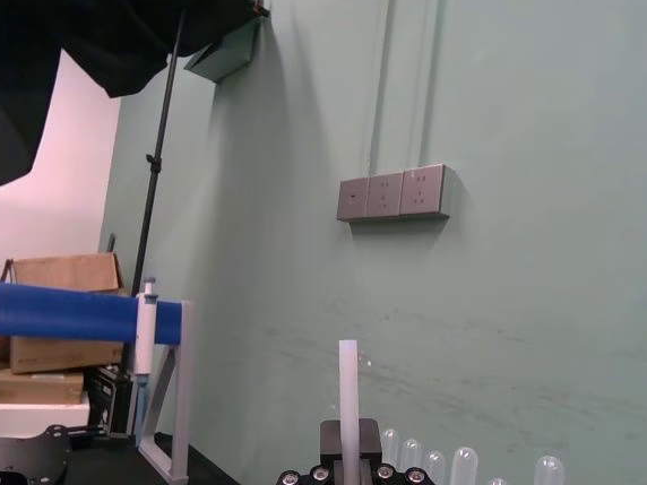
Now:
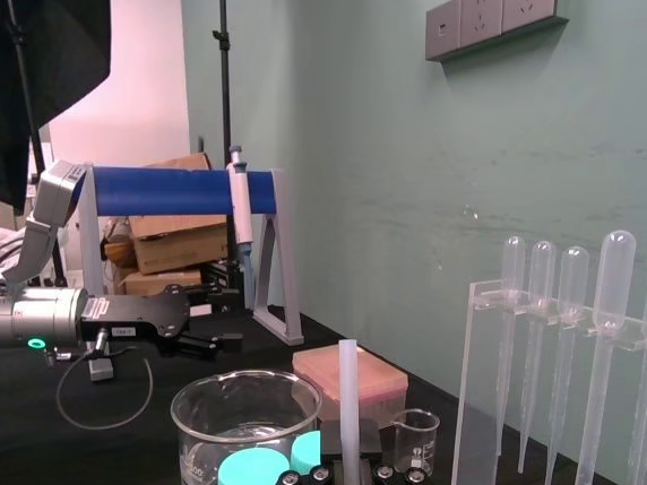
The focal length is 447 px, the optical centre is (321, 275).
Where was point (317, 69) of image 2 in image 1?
[240, 202]
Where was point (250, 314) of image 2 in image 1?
[134, 444]
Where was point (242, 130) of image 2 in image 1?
[158, 241]
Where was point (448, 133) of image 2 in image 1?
[350, 285]
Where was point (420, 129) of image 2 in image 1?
[326, 275]
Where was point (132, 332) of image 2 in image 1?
out of view
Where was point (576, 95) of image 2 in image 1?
[454, 276]
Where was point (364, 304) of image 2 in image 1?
[256, 434]
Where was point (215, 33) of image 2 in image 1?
[149, 157]
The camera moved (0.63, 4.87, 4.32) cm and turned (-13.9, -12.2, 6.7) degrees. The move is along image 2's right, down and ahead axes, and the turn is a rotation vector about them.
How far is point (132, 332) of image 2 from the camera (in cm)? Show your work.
Match in image 1: out of view, so can't triangulate
Depth ≈ 41.6 cm
